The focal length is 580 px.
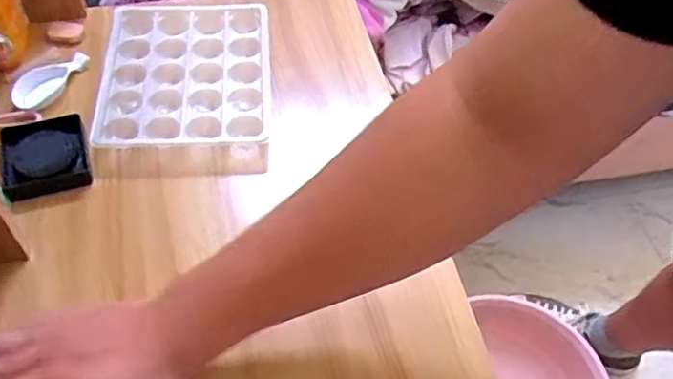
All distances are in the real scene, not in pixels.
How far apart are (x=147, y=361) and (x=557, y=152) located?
0.912 ft

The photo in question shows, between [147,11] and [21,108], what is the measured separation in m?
0.18

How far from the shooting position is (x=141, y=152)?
0.53 metres

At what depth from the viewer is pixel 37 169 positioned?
20.48 inches

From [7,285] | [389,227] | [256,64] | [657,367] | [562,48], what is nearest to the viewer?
[562,48]

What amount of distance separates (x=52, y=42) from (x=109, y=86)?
0.390 feet

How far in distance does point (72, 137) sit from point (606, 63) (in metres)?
0.45

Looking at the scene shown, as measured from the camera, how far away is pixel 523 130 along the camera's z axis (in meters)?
0.34

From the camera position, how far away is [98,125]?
1.776ft

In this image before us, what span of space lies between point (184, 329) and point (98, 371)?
6.2 cm

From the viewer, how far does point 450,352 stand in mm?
528

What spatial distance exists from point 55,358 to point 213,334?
0.11 m

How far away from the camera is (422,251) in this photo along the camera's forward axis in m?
0.37

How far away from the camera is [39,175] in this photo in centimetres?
52.2

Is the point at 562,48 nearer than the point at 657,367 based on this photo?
Yes

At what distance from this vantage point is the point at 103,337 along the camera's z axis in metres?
0.37

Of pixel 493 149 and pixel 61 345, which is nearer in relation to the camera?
pixel 493 149

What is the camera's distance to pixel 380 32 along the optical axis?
105.6cm

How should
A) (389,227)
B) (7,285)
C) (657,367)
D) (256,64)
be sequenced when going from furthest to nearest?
1. (657,367)
2. (256,64)
3. (7,285)
4. (389,227)

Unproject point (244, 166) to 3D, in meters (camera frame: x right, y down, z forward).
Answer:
(-0.091, -0.023, 0.571)

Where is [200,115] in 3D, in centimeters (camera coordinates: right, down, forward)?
(-13.4, -7.3, 57.0)

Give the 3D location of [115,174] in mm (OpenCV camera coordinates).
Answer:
(-207, -14, 530)

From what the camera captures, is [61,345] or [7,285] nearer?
[61,345]
